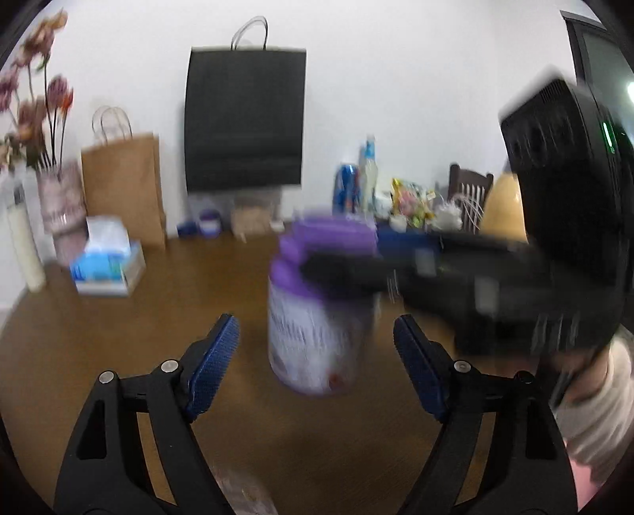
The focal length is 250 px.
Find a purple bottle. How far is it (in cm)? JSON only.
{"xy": [320, 336], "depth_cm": 10.9}
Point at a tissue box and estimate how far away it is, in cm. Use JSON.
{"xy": [113, 270], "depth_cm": 29.8}
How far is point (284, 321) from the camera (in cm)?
11.1
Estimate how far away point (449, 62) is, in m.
0.683
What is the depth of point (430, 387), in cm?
7.1
